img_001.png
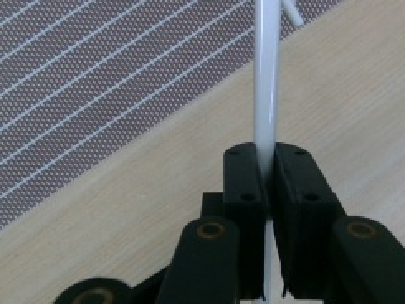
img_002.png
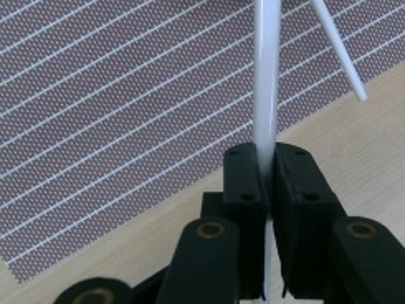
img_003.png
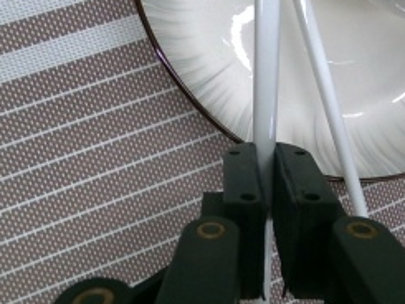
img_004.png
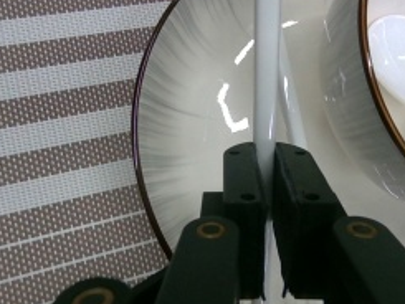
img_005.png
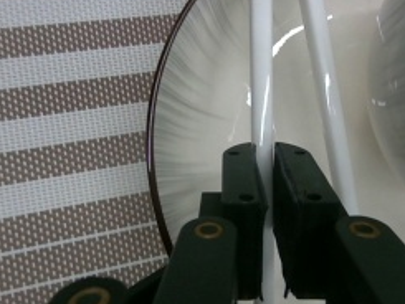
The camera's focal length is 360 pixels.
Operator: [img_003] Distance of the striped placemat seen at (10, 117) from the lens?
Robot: Roughly 0.159 metres.
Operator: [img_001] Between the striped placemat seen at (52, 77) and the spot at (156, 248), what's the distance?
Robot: Roughly 0.095 metres.
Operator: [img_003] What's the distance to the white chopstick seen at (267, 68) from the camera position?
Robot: Roughly 0.089 metres.
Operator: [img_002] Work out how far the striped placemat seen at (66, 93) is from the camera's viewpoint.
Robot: Roughly 0.183 metres.
